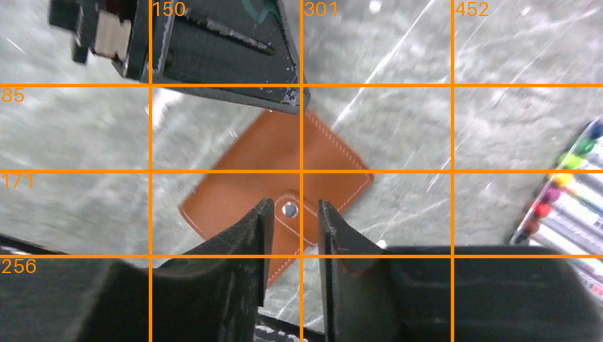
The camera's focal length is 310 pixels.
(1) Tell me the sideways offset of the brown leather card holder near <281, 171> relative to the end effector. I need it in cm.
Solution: left 1.1 centimeters
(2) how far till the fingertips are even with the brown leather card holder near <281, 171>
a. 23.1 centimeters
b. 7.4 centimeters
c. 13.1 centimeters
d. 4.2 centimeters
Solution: d
